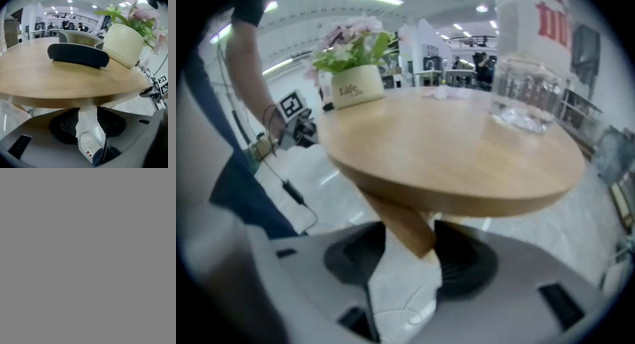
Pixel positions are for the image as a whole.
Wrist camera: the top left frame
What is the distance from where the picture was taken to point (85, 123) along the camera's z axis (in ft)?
1.182

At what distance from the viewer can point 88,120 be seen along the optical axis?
0.377 meters

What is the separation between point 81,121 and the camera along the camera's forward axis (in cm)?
36.2

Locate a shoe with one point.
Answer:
(88, 144)

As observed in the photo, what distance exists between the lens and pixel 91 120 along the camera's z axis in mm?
382

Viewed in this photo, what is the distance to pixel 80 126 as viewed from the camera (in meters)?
0.334

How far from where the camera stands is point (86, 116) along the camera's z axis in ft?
1.320
